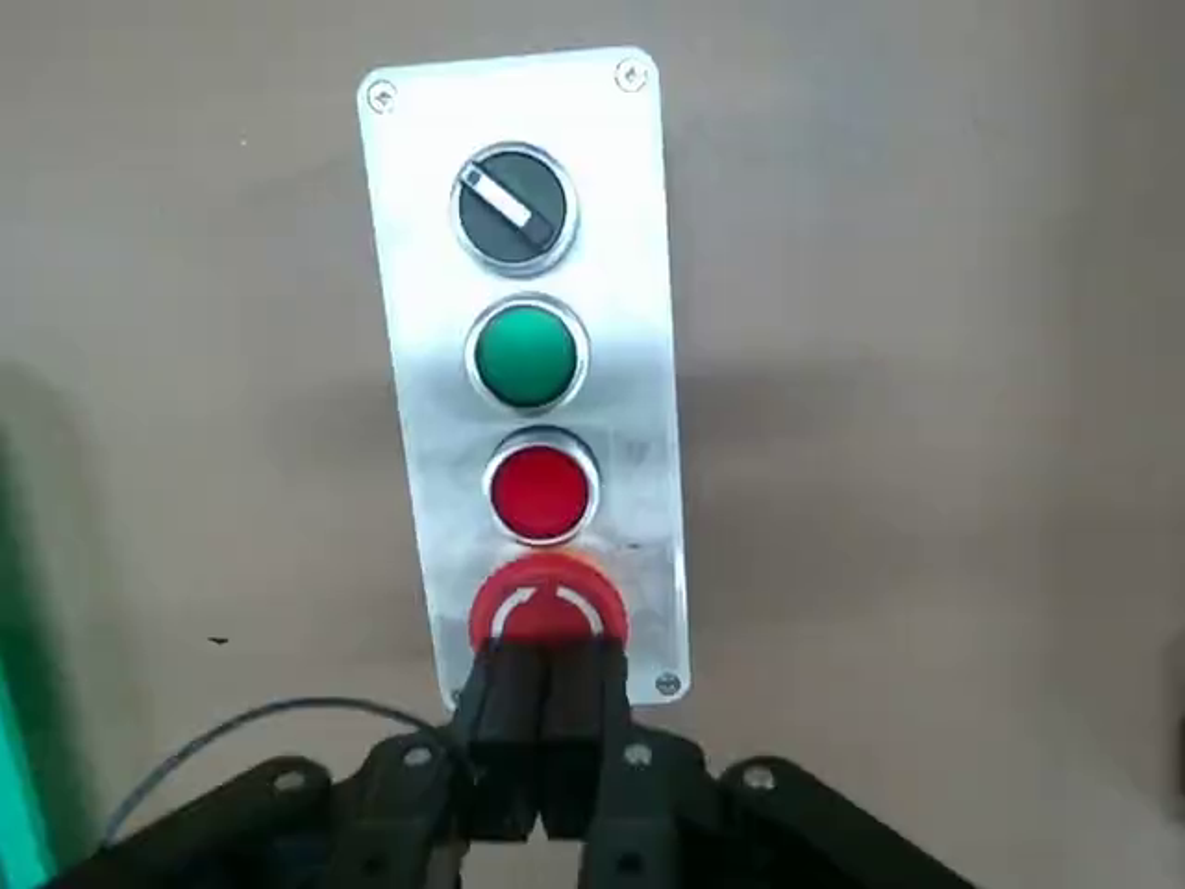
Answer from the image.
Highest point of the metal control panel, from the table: 3.6 inches.
